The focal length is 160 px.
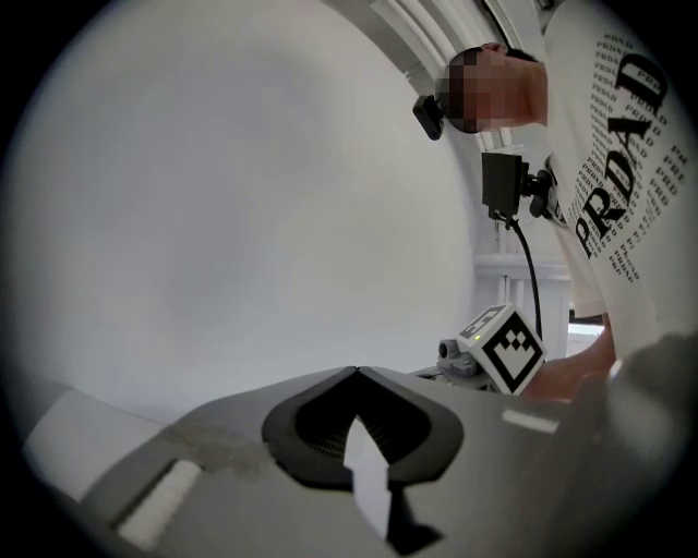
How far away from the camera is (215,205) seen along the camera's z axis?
0.254 metres

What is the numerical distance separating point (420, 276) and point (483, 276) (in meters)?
1.587

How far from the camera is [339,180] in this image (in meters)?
0.437

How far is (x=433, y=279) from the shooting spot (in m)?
0.868

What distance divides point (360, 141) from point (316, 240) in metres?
0.413

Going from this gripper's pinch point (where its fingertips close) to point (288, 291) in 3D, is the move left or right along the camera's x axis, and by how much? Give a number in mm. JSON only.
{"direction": "left", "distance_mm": 155}

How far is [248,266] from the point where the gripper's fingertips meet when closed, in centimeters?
30.9

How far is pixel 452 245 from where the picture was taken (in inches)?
41.70

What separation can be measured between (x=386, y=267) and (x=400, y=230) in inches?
7.06

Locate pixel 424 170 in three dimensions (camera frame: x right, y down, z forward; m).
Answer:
(0.414, -0.621, 0.786)

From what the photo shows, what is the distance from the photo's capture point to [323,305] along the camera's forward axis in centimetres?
42.9

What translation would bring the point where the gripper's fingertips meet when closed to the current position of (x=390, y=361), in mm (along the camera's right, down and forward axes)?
(158, 292, 535)

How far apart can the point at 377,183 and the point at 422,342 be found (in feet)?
2.661

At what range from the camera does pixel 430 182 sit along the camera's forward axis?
2.719ft

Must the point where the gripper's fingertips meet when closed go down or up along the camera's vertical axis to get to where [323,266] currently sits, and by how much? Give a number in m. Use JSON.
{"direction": "up", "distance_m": 0.088}

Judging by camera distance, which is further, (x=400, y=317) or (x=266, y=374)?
(x=400, y=317)

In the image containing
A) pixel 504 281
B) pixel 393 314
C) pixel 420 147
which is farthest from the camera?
pixel 504 281

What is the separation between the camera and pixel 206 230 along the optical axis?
250 mm

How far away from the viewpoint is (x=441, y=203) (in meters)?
0.926

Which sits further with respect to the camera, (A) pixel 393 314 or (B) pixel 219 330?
(A) pixel 393 314

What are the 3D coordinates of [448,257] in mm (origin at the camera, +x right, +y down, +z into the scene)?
(663, -151, 1024)

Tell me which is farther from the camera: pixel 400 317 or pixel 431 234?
pixel 431 234

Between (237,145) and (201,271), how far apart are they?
0.930ft

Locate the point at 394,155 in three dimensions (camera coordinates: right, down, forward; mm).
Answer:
(185, -542, 602)

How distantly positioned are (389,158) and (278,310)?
0.695 metres

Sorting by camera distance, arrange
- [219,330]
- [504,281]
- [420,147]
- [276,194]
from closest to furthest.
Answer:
[219,330] < [276,194] < [420,147] < [504,281]

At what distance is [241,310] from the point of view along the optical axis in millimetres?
304
